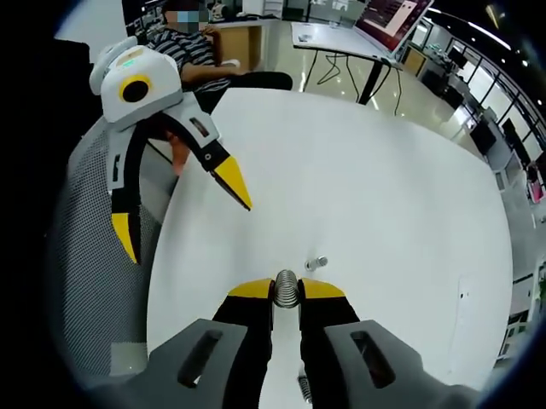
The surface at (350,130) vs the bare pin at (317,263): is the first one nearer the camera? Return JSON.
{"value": false}
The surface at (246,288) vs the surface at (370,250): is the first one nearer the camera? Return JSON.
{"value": true}
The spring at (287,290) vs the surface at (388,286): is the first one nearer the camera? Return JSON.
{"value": true}
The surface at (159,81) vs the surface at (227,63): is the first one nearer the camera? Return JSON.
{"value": true}
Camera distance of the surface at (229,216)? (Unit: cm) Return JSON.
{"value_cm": 24.8}
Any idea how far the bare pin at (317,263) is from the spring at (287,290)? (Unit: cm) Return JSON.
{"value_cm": 8.1}
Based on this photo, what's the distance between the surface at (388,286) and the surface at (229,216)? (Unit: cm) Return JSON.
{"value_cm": 25.8}
